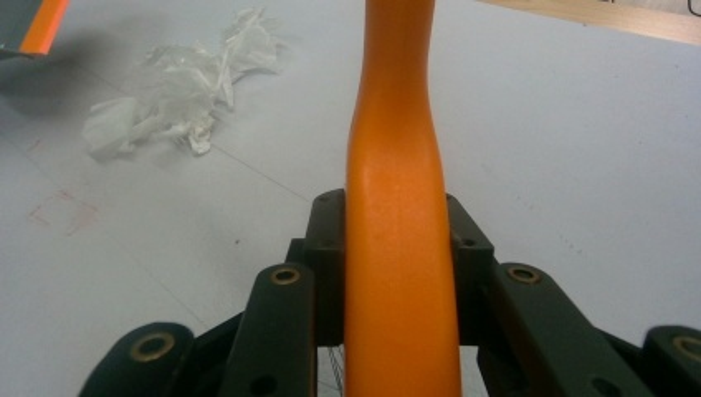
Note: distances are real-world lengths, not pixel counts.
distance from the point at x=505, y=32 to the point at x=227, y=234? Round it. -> around 12 in
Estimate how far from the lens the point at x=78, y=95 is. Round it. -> around 13 in
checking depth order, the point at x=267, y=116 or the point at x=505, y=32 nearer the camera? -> the point at x=267, y=116
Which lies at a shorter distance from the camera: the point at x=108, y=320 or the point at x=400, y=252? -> the point at x=400, y=252
